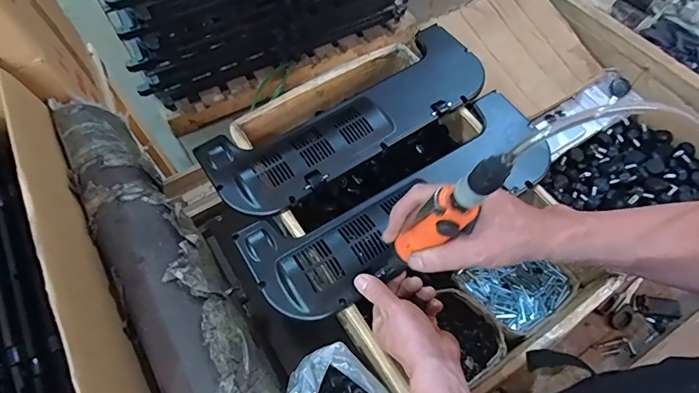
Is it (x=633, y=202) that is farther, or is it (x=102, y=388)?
(x=633, y=202)

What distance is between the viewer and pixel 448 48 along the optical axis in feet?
2.468

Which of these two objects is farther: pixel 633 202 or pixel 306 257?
pixel 633 202

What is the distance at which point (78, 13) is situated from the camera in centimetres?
206.9

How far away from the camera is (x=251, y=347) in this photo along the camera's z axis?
573 mm

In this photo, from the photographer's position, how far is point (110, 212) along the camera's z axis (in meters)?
0.607

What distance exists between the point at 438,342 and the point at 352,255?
158 millimetres

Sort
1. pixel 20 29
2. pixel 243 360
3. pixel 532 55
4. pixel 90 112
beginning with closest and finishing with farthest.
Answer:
1. pixel 243 360
2. pixel 20 29
3. pixel 90 112
4. pixel 532 55

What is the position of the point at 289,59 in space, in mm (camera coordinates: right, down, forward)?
(-235, -535, 1708)

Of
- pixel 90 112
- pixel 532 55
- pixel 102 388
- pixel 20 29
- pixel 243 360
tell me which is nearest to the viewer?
pixel 102 388

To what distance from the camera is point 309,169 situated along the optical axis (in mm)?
634

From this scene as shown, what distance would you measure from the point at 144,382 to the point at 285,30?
53.41 inches

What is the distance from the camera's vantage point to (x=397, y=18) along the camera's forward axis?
180.7 cm

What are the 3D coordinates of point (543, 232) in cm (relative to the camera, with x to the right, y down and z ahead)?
(17.8, 3.3, 39.9)

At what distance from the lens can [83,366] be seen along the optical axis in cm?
45.3

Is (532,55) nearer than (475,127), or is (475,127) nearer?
(475,127)

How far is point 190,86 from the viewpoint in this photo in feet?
5.472

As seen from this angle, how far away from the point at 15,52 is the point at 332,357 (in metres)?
0.615

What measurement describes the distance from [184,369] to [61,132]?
0.412m

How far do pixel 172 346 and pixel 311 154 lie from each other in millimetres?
313

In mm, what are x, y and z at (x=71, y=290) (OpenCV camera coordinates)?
(-319, 108, 501)

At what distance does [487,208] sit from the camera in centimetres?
39.6

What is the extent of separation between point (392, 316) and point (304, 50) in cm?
143.1
